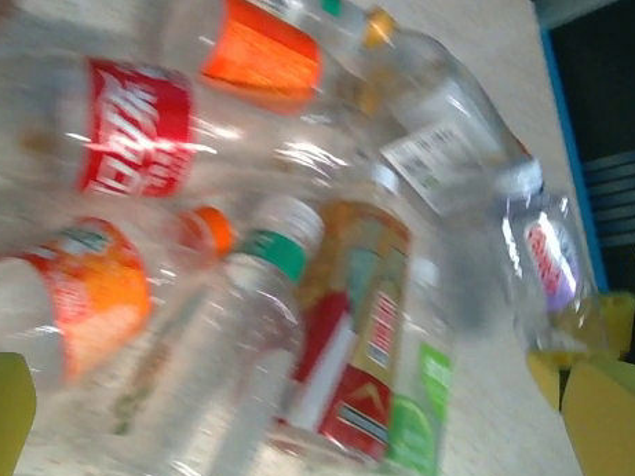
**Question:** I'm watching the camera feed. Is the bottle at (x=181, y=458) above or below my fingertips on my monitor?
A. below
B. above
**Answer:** A. below

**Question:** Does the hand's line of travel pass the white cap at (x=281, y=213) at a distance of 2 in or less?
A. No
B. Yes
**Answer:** A. No

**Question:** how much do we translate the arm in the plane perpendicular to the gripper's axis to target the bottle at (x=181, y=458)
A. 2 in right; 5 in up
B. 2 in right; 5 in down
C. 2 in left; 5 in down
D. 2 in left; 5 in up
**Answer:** C. 2 in left; 5 in down

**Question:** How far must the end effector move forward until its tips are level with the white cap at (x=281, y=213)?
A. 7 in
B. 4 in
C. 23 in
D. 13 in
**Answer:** A. 7 in

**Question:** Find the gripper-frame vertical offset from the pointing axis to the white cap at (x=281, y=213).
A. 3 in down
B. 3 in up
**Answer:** A. 3 in down

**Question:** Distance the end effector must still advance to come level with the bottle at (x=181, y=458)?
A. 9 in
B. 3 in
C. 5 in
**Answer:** B. 3 in

